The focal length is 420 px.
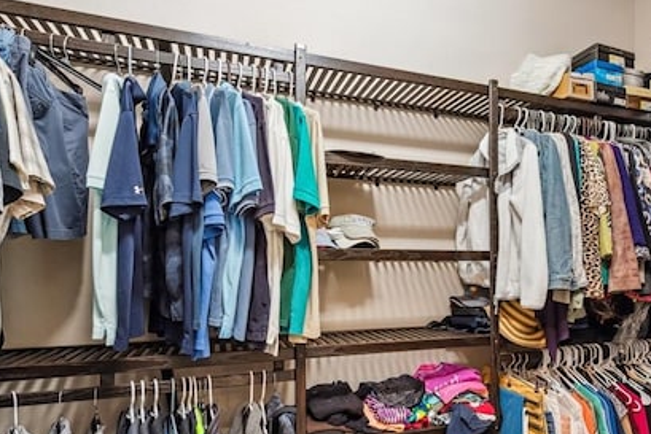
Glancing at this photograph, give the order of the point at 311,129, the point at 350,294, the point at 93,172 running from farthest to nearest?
the point at 350,294, the point at 311,129, the point at 93,172

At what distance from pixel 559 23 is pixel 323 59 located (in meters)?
1.45

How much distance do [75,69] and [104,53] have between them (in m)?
0.24

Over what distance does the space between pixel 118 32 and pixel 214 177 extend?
503 millimetres

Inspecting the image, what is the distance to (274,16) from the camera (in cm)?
178

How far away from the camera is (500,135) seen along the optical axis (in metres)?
1.64

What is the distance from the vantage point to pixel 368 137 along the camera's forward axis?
1830 mm

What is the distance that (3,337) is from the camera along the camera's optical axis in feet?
4.46

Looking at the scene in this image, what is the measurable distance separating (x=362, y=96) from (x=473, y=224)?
0.70 metres

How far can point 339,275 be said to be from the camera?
173 cm

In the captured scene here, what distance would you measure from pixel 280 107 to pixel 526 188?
0.91m

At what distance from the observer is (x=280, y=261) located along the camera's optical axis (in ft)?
4.29

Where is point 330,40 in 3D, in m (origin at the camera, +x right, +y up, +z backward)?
(0.03, 0.72, -1.84)

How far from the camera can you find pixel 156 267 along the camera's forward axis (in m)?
1.25

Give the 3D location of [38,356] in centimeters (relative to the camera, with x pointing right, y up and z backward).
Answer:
(-84, -42, -127)

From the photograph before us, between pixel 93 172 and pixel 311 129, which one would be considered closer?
pixel 93 172

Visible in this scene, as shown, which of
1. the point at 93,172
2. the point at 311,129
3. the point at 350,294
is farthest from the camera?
the point at 350,294

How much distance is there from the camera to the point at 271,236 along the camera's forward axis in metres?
1.30

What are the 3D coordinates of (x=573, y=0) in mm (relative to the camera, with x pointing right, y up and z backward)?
(1285, 1100, -2198)

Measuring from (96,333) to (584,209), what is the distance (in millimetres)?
1654

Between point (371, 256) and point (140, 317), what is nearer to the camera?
point (140, 317)

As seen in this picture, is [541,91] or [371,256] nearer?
[371,256]

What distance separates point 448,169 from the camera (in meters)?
1.58
